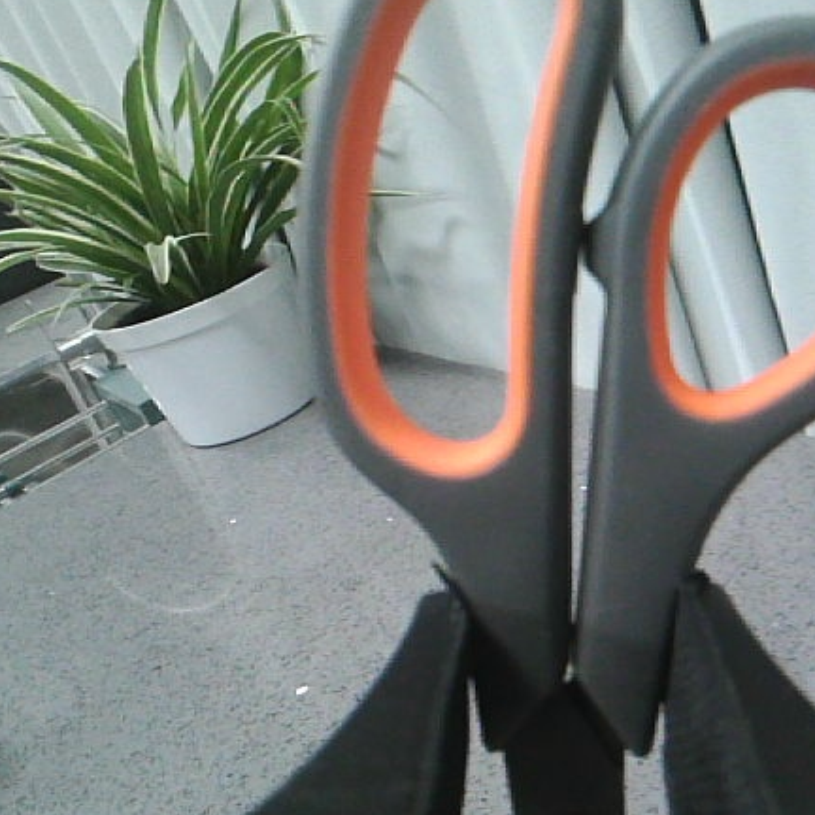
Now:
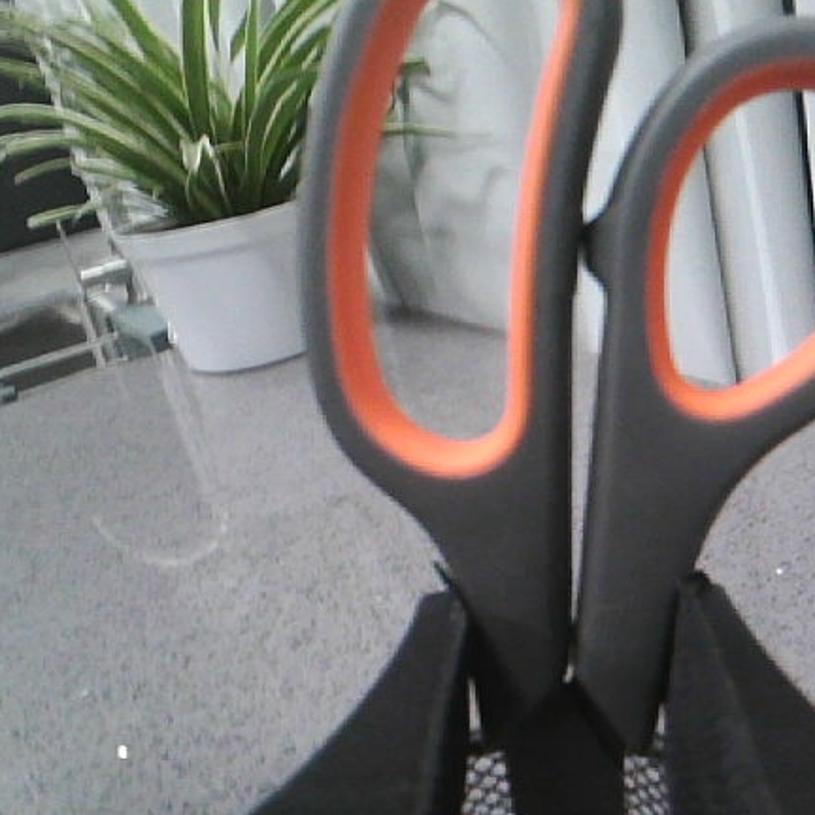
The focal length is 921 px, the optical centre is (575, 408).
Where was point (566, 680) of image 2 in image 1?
moved
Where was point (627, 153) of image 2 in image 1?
moved
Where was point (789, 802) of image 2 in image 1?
on the gripper
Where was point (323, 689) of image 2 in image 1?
hidden
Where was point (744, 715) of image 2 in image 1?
on the gripper
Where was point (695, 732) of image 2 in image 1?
on the gripper
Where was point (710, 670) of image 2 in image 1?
on the gripper
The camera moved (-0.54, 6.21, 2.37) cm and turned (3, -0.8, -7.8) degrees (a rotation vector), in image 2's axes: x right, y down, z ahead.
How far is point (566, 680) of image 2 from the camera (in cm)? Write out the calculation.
Same point in image 1: it moved, so can't triangulate
Depth ≈ 11.9 cm
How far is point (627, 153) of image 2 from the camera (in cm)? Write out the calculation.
Same point in image 1: it moved, so can't triangulate
Depth ≈ 10.9 cm
